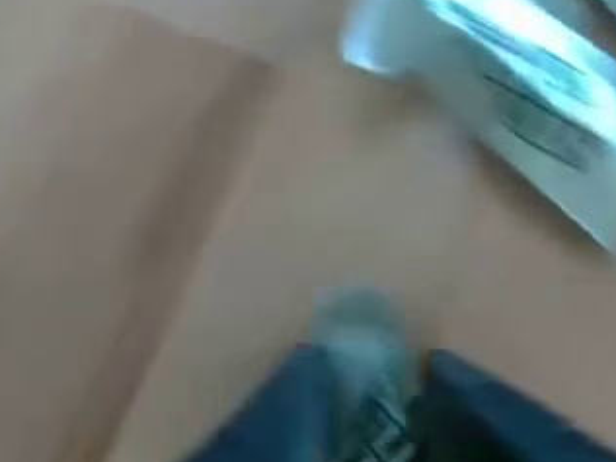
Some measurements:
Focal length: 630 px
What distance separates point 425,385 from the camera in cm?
9.3 cm

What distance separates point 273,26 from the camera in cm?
9.5 cm

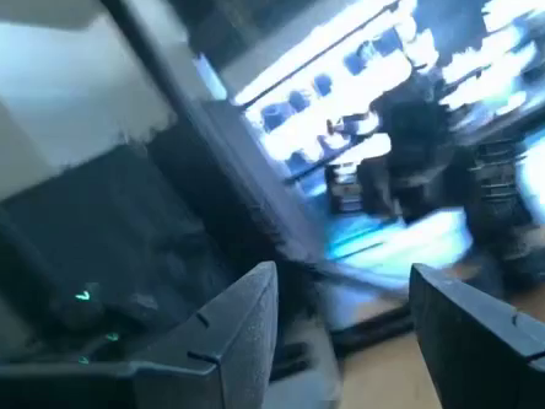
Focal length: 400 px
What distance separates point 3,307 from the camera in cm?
126.9 cm

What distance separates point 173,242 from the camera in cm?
148.6 cm

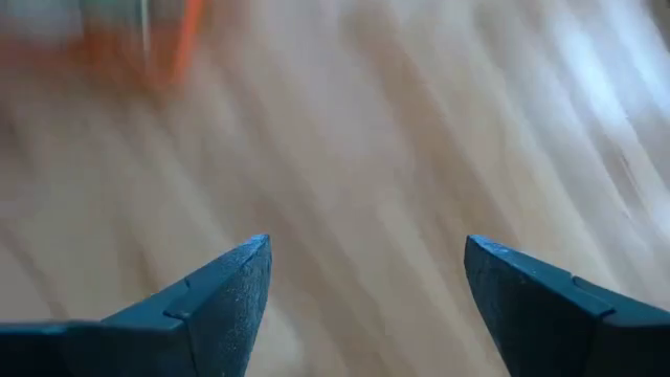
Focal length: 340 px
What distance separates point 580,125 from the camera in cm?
28.2 cm

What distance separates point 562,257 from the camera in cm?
27.6 cm

